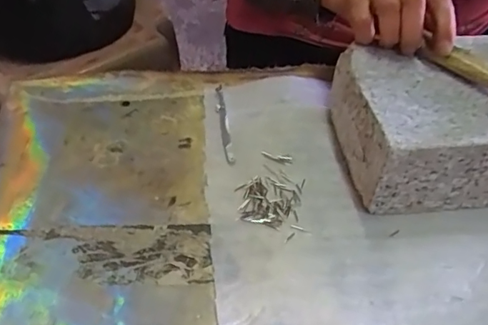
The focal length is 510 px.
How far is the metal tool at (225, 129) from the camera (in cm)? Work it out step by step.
Edges: (217, 86), (231, 165)
Actual span parallel to the image plane ≈ 7.6 cm
Apparent span = sqrt((231 - 217)^2 + (165 - 86)^2) = 80 px
Distance = focal length * actual span / apparent span = 510 * 7.6 / 80 = 48.5 cm
